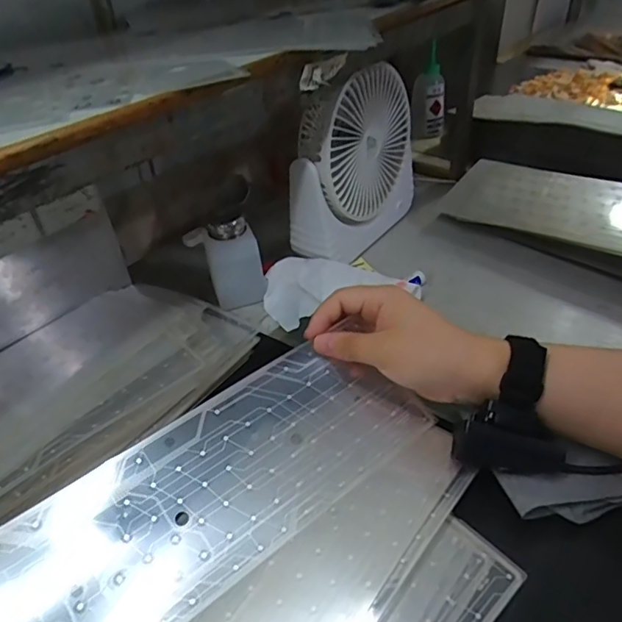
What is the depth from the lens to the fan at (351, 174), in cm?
57.1
